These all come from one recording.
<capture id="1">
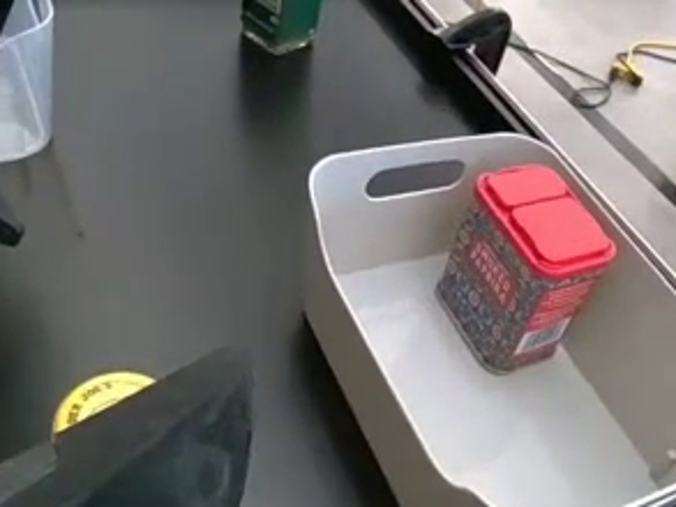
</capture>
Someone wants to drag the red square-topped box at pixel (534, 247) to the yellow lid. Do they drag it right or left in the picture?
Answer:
left
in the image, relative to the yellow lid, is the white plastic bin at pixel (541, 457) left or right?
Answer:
right
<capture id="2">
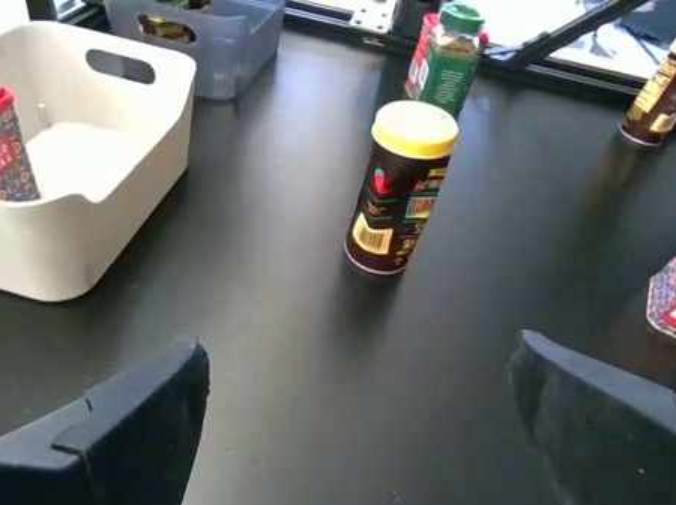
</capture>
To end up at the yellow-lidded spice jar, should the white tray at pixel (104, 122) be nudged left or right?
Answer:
right
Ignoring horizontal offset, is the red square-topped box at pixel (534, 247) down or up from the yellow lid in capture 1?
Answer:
up
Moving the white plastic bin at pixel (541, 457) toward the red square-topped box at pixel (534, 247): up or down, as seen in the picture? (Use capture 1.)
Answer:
up
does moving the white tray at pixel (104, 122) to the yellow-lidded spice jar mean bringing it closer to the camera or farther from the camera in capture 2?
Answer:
closer
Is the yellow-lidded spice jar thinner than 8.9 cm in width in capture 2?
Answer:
Yep.
